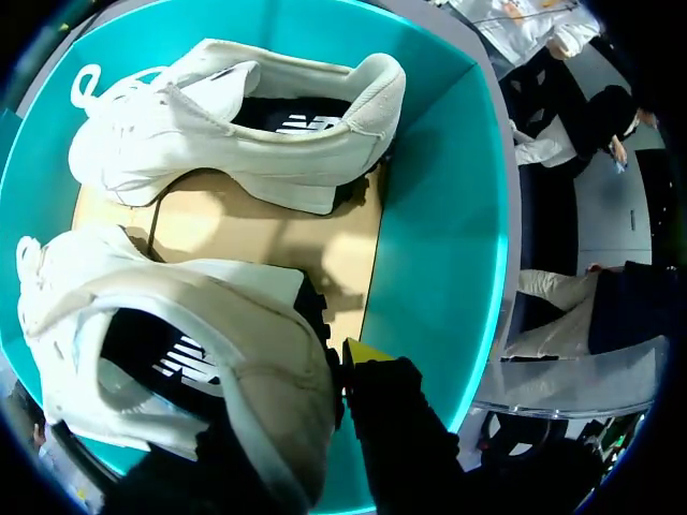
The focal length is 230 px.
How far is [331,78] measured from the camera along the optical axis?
0.111 meters

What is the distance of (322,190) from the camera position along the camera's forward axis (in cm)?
16.0

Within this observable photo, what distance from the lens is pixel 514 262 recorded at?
29.2 cm

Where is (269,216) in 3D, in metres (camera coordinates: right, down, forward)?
(-0.057, -0.035, 0.189)

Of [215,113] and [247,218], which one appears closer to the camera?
[215,113]

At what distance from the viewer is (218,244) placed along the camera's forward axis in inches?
6.96

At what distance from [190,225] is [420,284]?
191 mm

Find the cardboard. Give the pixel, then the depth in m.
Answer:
(268, 225), 0.188 m

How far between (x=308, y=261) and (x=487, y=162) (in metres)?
0.157

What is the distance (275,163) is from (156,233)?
0.466ft

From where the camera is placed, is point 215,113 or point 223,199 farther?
point 223,199

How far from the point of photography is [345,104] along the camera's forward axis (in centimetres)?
13.6

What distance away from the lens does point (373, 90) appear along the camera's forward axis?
0.083 meters

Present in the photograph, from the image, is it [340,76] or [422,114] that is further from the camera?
[422,114]

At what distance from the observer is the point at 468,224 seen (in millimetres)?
105

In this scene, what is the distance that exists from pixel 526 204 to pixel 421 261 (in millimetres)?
377

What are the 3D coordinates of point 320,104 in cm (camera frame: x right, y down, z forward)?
(-1.2, -11.3, 14.1)

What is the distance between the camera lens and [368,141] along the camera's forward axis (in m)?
0.108
